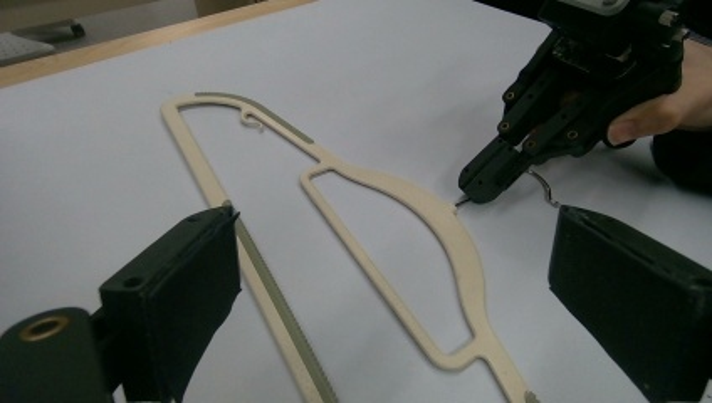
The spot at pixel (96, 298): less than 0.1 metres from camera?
No
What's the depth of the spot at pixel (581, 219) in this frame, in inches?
~3.3 inches
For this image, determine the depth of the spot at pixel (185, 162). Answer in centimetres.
~25.5 centimetres
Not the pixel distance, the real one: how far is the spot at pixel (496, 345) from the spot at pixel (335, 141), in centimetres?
~17.6 centimetres
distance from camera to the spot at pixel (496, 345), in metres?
~0.173 metres
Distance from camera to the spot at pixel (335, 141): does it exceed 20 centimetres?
Yes
